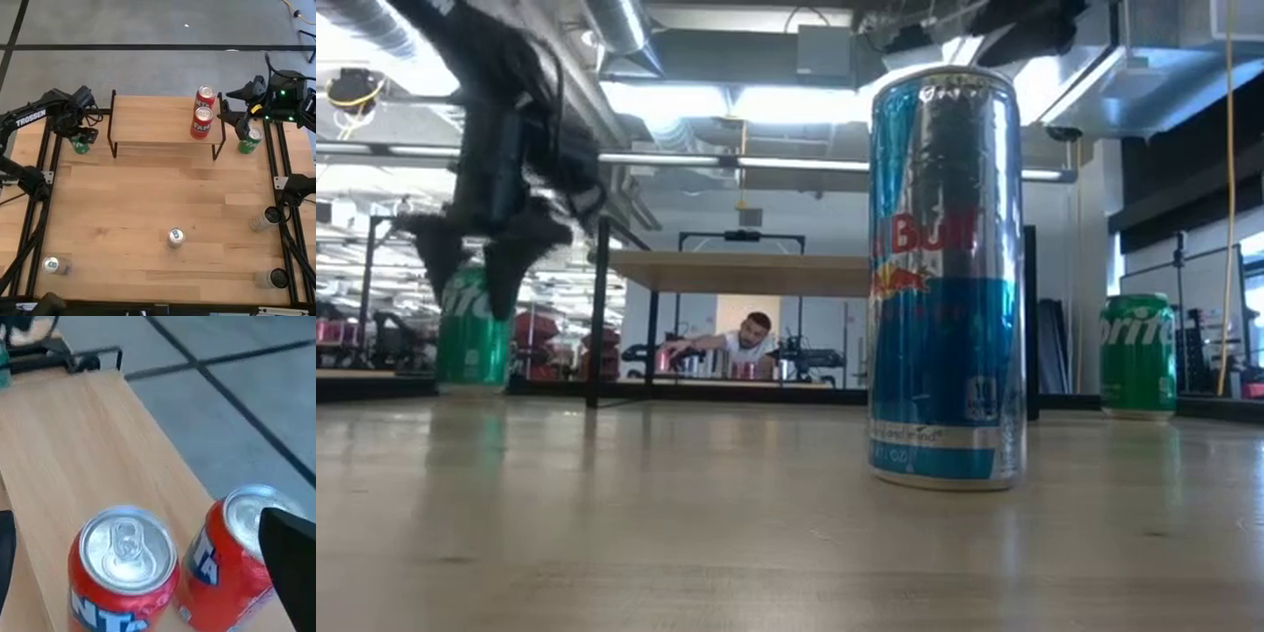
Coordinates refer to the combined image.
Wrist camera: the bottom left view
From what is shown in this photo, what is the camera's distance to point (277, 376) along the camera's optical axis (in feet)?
7.789

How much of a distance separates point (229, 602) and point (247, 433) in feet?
5.811

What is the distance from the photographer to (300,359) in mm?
2557

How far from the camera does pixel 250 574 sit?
234mm

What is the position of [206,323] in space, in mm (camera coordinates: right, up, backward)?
(324, 1054, -2677)

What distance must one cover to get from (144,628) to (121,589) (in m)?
0.047

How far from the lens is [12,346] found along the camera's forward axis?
28.78 inches

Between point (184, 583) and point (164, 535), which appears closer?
point (164, 535)

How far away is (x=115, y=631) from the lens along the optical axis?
218 mm

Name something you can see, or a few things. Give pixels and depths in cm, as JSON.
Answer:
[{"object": "Fanta cans", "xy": [121, 572], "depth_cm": 19.9}]

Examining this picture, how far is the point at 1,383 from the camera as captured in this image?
1.571 feet

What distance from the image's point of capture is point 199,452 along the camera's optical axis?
5.923 feet

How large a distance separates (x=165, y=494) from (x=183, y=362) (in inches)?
79.79

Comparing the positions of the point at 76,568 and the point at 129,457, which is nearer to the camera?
the point at 76,568

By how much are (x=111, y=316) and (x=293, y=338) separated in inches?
50.01

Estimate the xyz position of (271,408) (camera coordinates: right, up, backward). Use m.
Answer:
(0.604, 0.355, -2.143)

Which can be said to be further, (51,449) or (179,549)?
(51,449)

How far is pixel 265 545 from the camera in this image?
0.108 m
